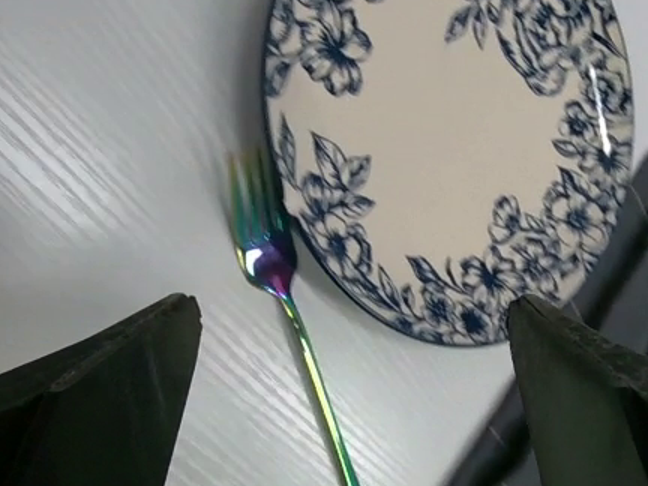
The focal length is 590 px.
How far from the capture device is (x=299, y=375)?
0.244m

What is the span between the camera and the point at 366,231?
0.810ft

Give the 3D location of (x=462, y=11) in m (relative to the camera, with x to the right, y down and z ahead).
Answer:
(0.064, -0.107, 0.266)

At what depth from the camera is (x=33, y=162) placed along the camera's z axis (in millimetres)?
197

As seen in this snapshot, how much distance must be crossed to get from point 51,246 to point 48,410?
12.6 cm

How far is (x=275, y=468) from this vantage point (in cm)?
24.1

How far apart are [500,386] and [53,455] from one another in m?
0.251

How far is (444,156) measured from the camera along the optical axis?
0.267m

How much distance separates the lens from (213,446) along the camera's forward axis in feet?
0.751

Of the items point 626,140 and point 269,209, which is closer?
point 269,209

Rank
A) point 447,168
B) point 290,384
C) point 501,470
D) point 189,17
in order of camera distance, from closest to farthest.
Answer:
point 189,17, point 290,384, point 447,168, point 501,470

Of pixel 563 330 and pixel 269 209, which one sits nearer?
pixel 563 330

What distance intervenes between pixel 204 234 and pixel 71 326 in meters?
0.054

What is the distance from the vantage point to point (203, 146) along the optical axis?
22.1cm

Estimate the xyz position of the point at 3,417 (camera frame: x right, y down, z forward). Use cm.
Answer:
(-4.1, 2.2, 7.9)

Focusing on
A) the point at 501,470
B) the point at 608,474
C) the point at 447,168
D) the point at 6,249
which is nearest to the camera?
the point at 608,474

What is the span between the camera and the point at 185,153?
0.717 ft

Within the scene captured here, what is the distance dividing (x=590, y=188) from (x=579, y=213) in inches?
0.63

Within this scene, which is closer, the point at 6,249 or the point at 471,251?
the point at 6,249

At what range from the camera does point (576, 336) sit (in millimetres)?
107

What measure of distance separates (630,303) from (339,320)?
198 millimetres

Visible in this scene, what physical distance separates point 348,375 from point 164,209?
0.105 m

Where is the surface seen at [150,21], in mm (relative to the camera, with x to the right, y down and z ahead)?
(-61, -78, 211)
